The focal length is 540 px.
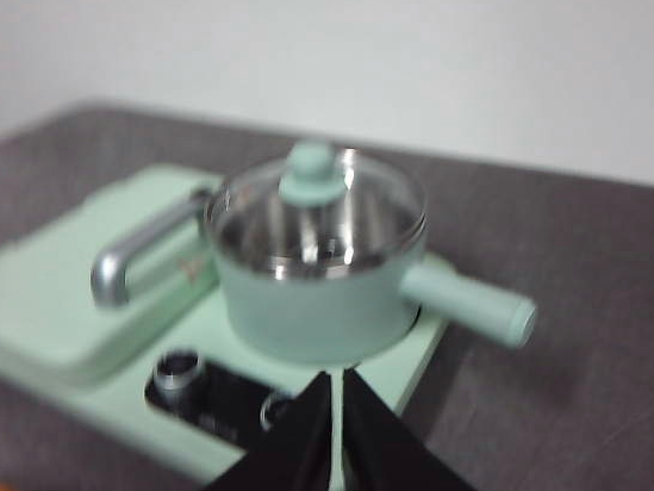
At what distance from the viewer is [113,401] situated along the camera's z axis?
0.357 meters

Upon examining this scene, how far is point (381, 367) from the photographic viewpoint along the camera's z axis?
0.369 meters

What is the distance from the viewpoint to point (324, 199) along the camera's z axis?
35.2 cm

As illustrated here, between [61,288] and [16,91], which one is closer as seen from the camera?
[61,288]

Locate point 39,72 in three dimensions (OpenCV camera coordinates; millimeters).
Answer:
(-568, -343, 1086)

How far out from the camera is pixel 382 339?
0.372 meters

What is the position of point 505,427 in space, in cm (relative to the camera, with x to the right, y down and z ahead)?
(13.0, 13.3, 38.8)

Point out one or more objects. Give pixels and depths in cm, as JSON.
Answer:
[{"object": "steamer", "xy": [319, 298], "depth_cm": 33.4}]

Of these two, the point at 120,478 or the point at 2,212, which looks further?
the point at 2,212

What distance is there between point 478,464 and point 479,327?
0.351 feet

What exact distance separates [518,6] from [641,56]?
0.485 ft

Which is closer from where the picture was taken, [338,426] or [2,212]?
[338,426]

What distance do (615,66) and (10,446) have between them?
70.2cm

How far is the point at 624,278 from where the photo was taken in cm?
51.9

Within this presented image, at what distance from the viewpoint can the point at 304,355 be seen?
36.6 cm

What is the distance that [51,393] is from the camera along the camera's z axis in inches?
14.80

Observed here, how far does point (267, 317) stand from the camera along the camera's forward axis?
0.357m

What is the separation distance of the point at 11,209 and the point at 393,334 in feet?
1.845
